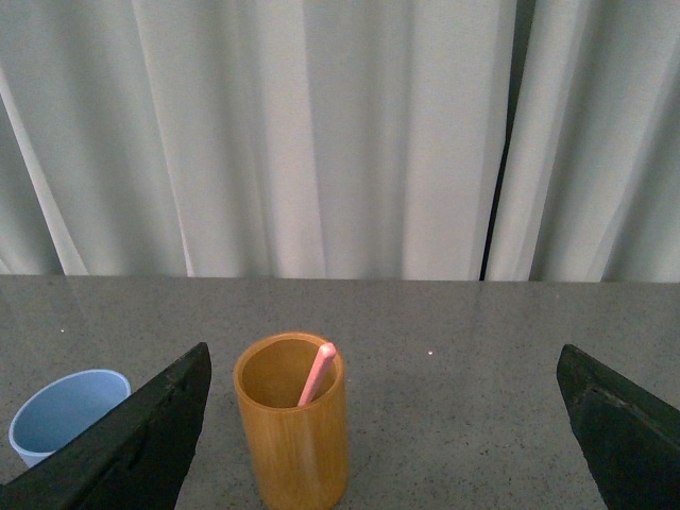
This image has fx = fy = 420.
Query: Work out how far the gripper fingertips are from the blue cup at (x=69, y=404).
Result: It's 33.5 centimeters.
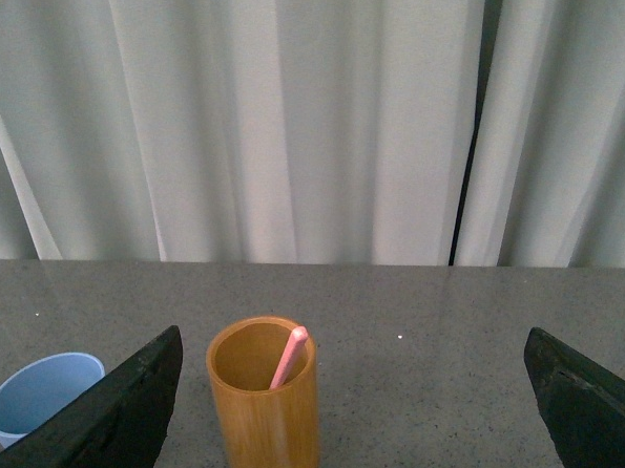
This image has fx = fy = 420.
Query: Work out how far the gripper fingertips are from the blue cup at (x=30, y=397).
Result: It's 33.6 centimeters.
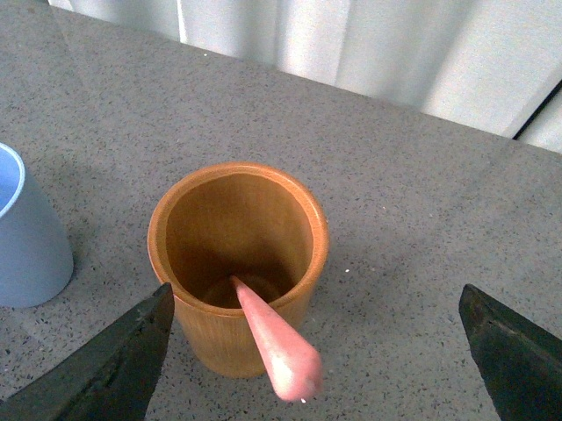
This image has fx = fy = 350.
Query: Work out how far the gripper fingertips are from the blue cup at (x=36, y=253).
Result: It's 18.6 centimeters.
